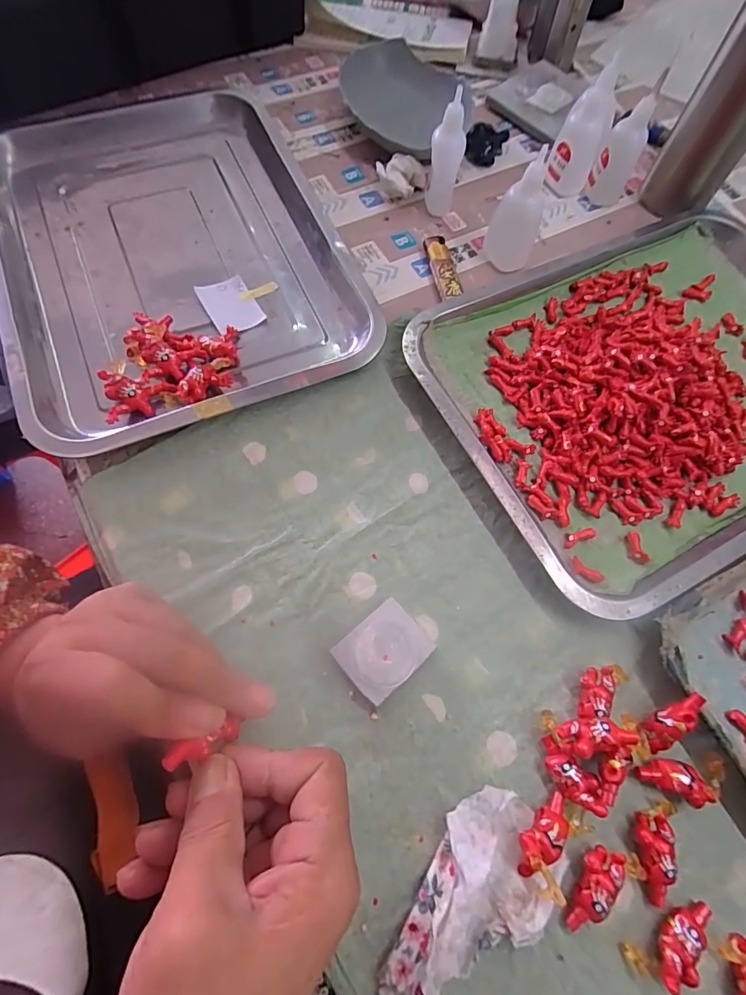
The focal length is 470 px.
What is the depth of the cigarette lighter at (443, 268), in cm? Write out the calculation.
Opposite edges: (433, 236), (452, 298)
Actual size ~ 5.6 cm
Size in pixels = sqrt((452 - 433)**2 + (298 - 236)**2) = 65 px
Depth = focal length * actual size / size in pixels = 470 * 5.6 / 65 = 40.5 cm
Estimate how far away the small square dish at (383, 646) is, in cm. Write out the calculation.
Opposite edges: (350, 681), (416, 621)
Actual size ~ 5.3 cm
Size in pixels = sqrt((416 - 350)**2 + (681 - 621)**2) = 89 px
Depth = focal length * actual size / size in pixels = 470 * 5.3 / 89 = 28.0 cm
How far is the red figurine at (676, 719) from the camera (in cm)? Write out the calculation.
Opposite edges: (640, 733), (705, 701)
Actual size ~ 4.0 cm
Size in pixels = sqrt((705 - 640)**2 + (733 - 701)**2) = 72 px
Depth = focal length * actual size / size in pixels = 470 * 4.0 / 72 = 26.1 cm
